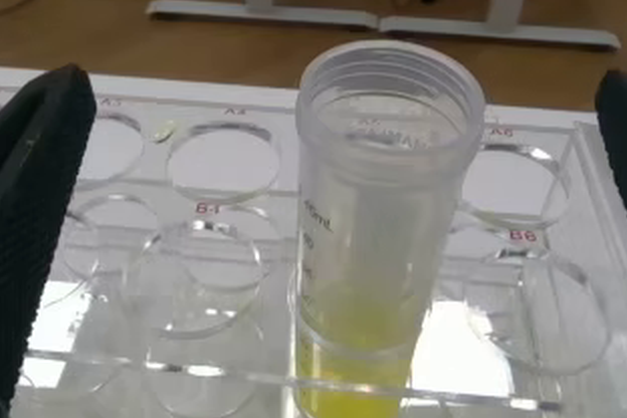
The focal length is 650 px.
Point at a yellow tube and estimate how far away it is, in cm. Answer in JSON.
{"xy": [382, 252], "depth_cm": 11.0}
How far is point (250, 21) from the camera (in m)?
1.68
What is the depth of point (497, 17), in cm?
157.5
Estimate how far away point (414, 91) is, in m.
0.11
